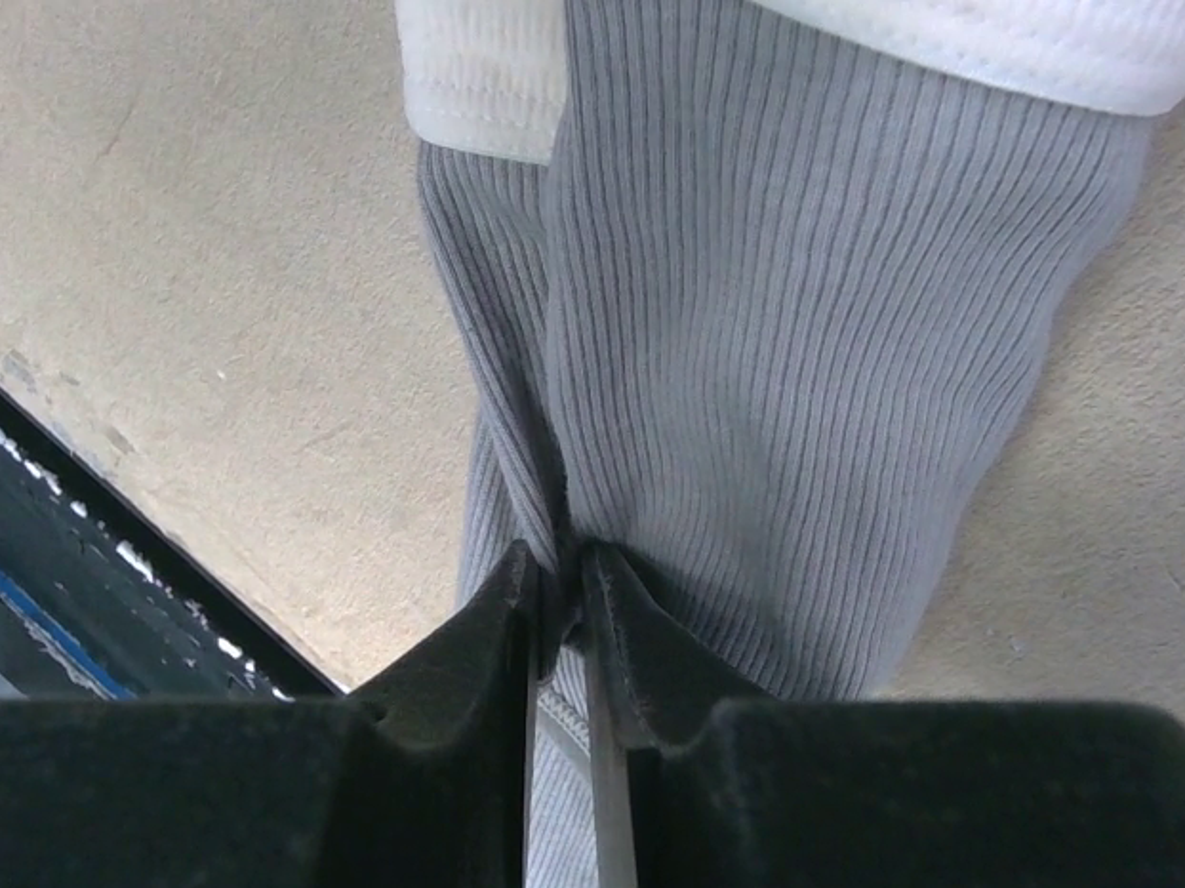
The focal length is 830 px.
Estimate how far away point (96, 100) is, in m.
0.161
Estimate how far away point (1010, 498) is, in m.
0.117
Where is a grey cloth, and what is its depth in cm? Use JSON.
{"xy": [755, 290], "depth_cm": 10.1}
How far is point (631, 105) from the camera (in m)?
0.095
